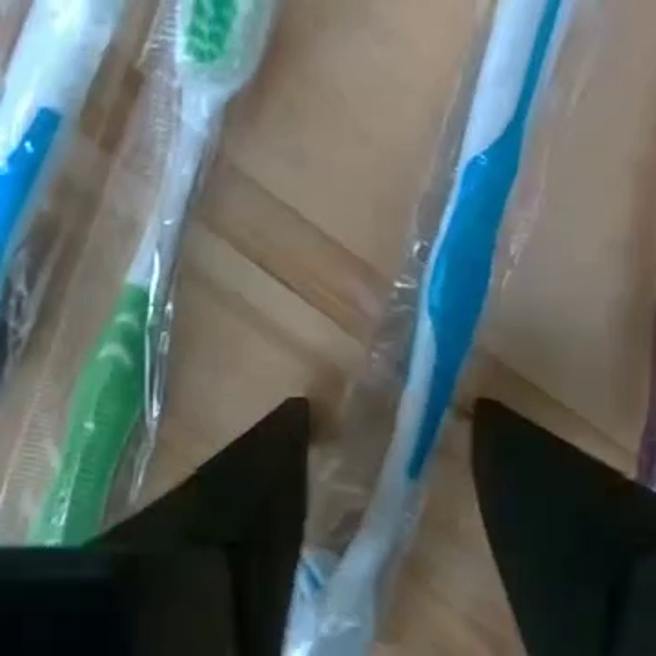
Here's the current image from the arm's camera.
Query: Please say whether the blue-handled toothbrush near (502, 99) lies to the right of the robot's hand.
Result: Yes
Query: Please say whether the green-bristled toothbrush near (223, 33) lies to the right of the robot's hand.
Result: No
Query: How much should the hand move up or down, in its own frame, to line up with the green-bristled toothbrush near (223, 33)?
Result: Up: 2.7 inches
